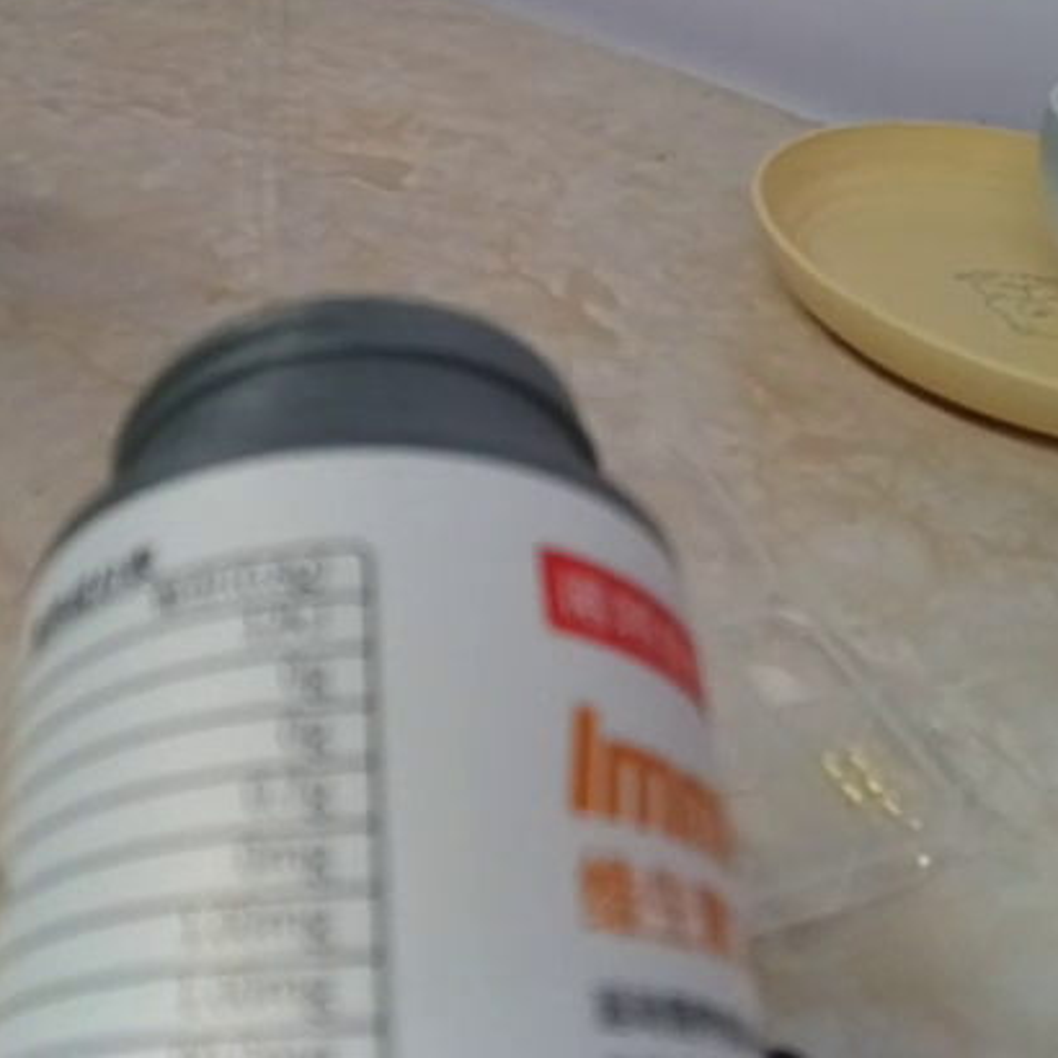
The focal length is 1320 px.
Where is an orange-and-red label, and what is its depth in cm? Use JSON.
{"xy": [367, 723], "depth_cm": 7.0}
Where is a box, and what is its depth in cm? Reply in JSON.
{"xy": [832, 814], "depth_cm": 23.3}
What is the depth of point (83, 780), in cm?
7.5
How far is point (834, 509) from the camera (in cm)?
31.1
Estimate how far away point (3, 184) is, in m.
0.461
